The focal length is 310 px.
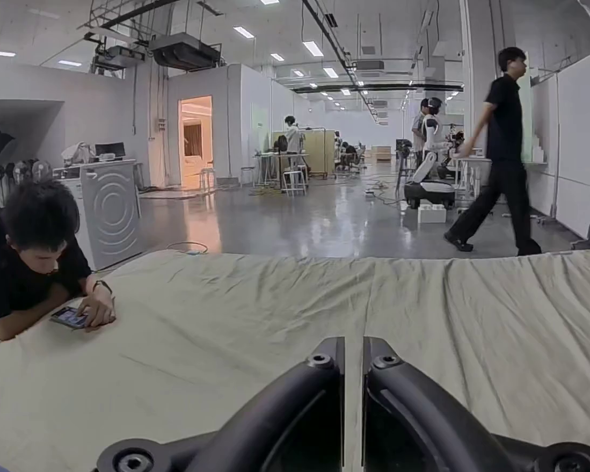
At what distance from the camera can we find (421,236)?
2924 millimetres

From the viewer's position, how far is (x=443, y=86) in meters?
5.754

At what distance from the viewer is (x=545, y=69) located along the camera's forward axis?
4.437 m

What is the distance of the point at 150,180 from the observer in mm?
7002

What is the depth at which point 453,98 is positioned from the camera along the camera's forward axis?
19.078 ft

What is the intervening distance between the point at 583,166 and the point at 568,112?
0.657 m

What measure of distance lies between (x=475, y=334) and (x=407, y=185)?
12.238ft

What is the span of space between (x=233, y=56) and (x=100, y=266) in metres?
6.683

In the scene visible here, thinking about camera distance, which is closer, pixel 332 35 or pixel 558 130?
pixel 558 130

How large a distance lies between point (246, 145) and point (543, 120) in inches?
238.51

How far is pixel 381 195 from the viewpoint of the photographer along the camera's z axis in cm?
500.1

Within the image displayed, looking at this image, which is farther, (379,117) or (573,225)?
(379,117)

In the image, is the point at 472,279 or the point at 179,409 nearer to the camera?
the point at 179,409

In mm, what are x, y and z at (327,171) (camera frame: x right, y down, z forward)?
(735, -1492, 6895)

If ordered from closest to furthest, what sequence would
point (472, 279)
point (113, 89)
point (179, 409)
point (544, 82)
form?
point (179, 409) → point (472, 279) → point (544, 82) → point (113, 89)

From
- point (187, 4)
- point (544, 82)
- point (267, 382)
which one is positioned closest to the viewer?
point (267, 382)

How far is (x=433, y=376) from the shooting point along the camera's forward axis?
438 mm

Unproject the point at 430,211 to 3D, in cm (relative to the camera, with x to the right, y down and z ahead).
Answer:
(152.1, -26.5, 319.7)

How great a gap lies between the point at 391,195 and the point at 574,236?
3.105 m

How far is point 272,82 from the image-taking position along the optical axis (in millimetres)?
7234

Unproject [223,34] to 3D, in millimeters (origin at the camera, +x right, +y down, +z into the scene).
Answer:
(-1998, -4894, 6456)

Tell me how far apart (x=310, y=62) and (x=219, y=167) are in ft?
11.606

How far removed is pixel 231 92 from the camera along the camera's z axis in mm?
6686
